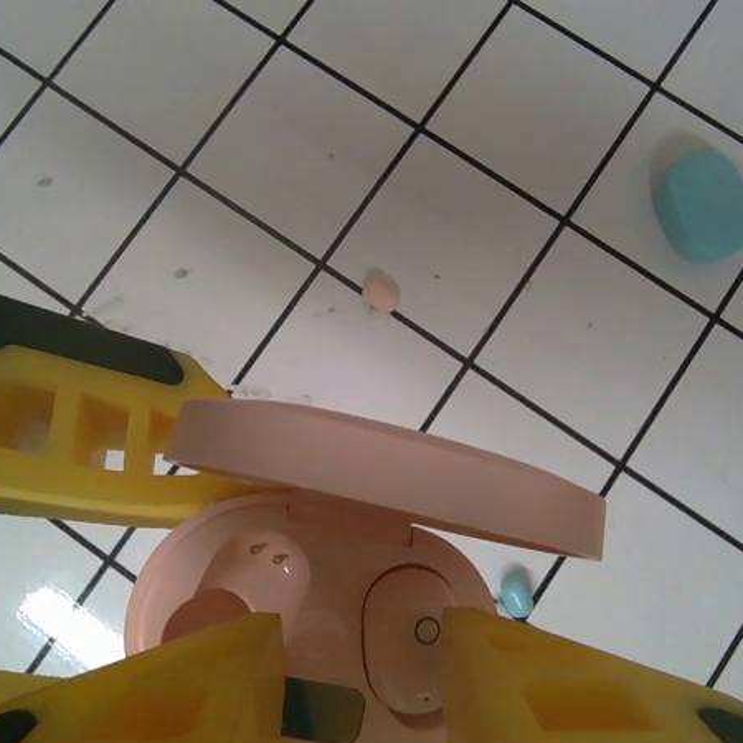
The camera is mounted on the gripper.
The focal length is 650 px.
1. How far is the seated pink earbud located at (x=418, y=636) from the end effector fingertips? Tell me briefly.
The seated pink earbud located at (x=418, y=636) sits 1.0 cm from the gripper's fingertips.
